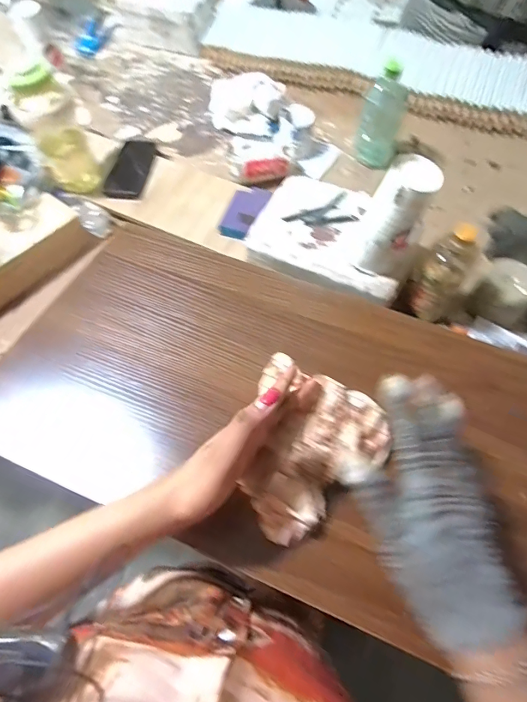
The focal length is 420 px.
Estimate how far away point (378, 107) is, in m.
0.84
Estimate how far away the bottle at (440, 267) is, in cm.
67.9
